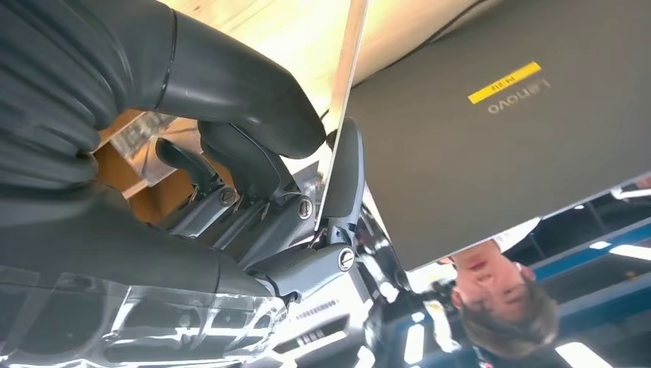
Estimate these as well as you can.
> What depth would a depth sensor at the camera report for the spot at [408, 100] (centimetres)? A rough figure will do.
38 cm
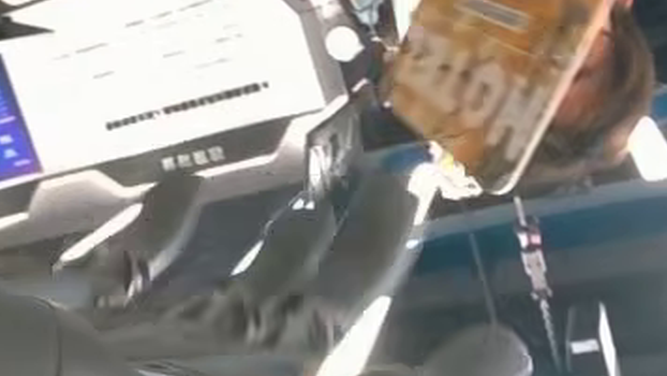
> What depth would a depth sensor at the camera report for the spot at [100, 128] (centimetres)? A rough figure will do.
594 cm
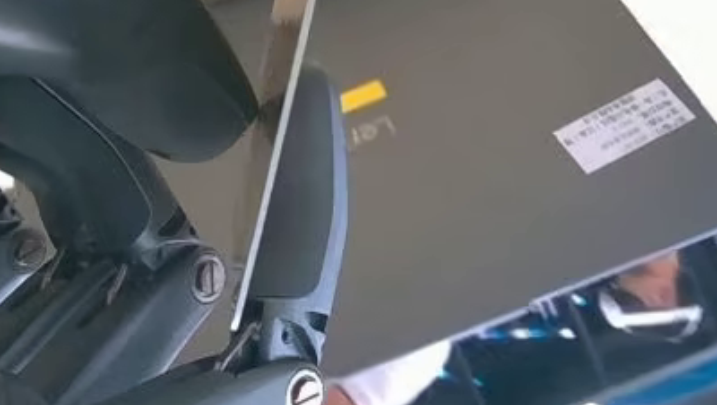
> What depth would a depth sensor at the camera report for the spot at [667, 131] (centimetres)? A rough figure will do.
40 cm
